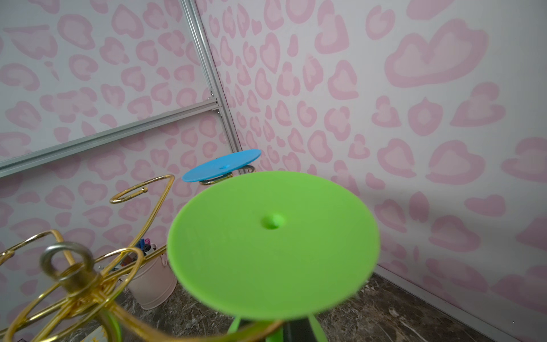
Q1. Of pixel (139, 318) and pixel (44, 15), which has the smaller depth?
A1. pixel (139, 318)

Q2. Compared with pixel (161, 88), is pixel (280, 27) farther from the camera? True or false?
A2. false

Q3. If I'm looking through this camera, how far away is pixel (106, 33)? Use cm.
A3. roughly 50.9cm

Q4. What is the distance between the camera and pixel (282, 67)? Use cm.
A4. roughly 43.8cm

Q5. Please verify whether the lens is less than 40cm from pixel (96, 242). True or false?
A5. false

